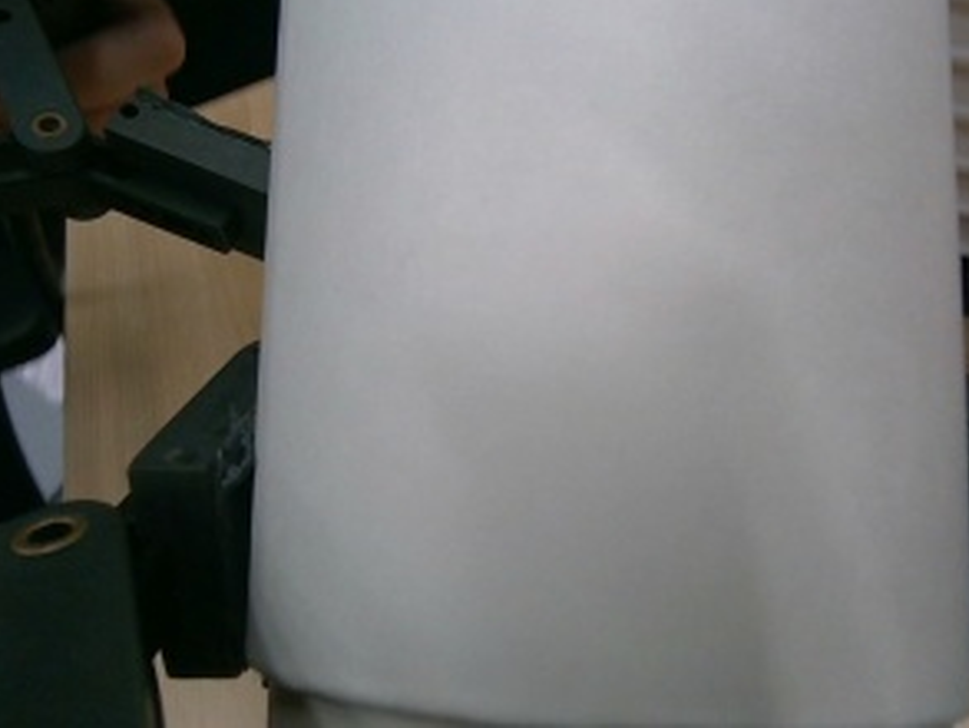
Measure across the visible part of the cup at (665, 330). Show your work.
True size ≈ 6.3 cm
Opposite edges: (262, 330), (960, 330)
Size in the image = 960 - 262 = 698 px
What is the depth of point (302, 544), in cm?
6.2
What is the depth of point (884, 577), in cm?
5.8
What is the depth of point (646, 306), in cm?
5.5
